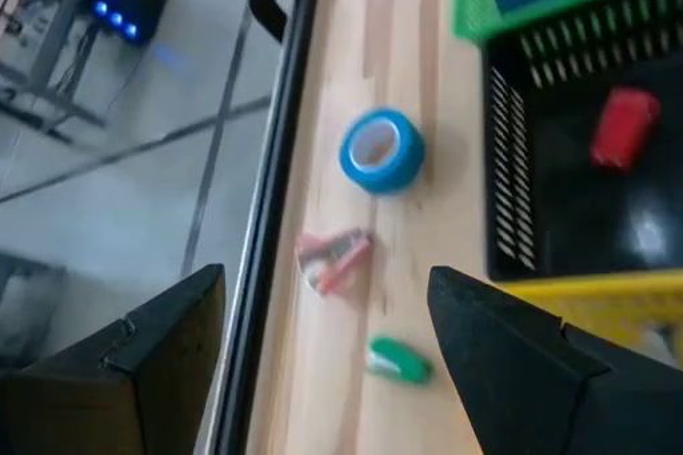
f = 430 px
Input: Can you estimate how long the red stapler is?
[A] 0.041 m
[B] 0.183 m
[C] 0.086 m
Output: A
